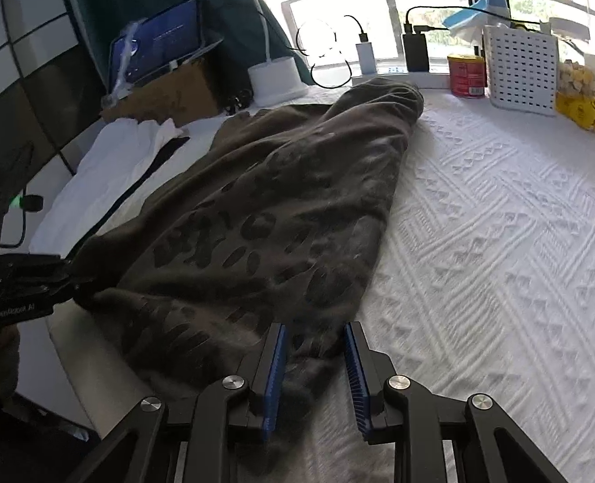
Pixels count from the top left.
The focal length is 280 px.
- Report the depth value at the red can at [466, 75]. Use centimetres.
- Around 27.8 centimetres.
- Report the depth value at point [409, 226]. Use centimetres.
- Around 16.4 centimetres.
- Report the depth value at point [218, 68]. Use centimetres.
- Around 49.1 centimetres.
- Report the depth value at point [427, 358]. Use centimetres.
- Around 10.6 centimetres.
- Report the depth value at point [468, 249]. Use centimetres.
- Around 13.8 centimetres.
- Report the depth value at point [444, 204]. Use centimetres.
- Around 16.8 centimetres.
